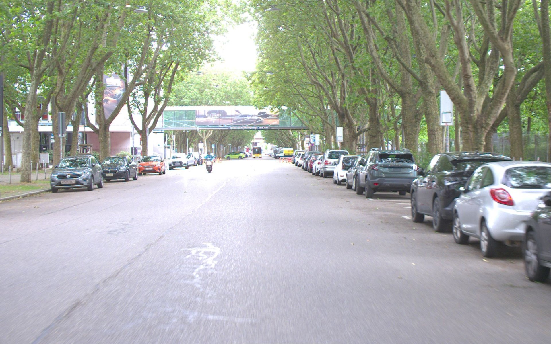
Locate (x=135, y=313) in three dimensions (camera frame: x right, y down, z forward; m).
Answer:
(-1.35, 1.41, 9.59)

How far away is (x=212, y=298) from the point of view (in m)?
10.5

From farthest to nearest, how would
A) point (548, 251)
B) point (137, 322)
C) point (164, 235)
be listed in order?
point (164, 235), point (548, 251), point (137, 322)

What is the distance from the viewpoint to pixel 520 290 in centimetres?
1184

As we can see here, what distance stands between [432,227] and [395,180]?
11.4 m

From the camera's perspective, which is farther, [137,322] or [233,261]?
[233,261]

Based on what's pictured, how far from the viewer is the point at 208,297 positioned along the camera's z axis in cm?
1059

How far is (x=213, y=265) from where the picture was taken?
13.7 m

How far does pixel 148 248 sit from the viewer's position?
1591 centimetres

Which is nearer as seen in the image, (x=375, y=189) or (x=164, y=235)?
(x=164, y=235)

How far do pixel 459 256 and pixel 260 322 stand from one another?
7518 mm

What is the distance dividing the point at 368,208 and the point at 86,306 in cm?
1849

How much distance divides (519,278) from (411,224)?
9101mm

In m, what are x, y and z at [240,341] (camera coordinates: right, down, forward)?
(-0.28, 1.43, 8.16)

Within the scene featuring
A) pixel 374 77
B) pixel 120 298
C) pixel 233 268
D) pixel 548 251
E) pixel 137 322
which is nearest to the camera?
pixel 137 322

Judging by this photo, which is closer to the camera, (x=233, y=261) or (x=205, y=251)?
(x=233, y=261)

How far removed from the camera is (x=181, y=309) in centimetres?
981

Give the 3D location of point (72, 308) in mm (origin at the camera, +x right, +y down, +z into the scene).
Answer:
(-2007, 1389, 9795)

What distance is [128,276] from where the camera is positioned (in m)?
12.3

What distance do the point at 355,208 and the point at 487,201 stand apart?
39.5 ft

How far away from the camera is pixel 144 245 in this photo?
16.4m

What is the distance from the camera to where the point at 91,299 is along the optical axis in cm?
1049

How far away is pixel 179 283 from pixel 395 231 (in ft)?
31.4
